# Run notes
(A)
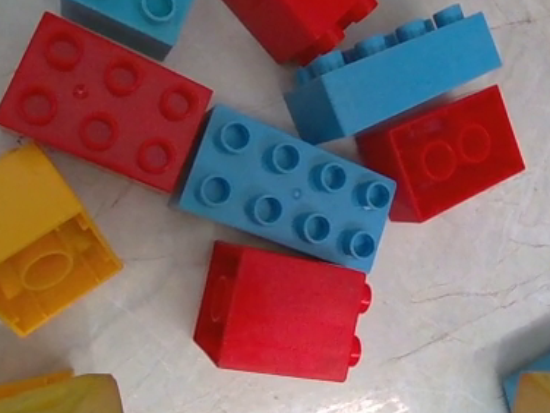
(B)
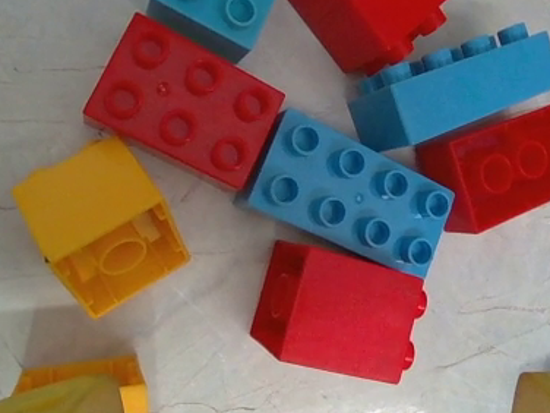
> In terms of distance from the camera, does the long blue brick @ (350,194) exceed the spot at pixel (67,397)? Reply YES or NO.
YES.
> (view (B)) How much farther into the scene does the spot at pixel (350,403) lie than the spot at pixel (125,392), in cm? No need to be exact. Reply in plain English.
The depth of the spot at pixel (350,403) exceeds that of the spot at pixel (125,392) by 5 centimeters.
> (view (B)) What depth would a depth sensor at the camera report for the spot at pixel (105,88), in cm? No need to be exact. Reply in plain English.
Judging by eye, the spot at pixel (105,88) is 15 centimeters from the camera.
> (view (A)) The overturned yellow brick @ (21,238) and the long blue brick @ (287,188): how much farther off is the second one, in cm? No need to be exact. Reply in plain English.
The range offset of the long blue brick @ (287,188) beyond the overturned yellow brick @ (21,238) is 3 centimeters.
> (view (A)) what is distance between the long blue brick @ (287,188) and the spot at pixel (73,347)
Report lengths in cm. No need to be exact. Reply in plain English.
The 3D distance between the long blue brick @ (287,188) and the spot at pixel (73,347) comes to 8 centimeters.
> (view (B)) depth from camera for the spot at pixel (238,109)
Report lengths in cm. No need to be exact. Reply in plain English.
The camera is separated from the spot at pixel (238,109) by 16 centimeters.
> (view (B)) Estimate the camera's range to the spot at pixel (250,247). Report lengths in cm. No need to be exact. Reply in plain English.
The depth at the spot at pixel (250,247) is 19 centimeters.
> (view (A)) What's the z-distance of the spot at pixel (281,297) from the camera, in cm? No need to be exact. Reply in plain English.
The spot at pixel (281,297) appears at a camera distance of 16 centimeters.
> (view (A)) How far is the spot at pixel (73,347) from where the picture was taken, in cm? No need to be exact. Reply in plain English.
The spot at pixel (73,347) has a depth from the camera of 17 centimeters.
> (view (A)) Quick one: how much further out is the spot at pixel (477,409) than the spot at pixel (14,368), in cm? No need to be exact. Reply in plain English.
The additional distance from the camera to the spot at pixel (477,409), beyond the spot at pixel (14,368), is 5 centimeters.
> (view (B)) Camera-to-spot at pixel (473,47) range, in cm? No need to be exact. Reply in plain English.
The spot at pixel (473,47) has a depth from the camera of 18 centimeters.
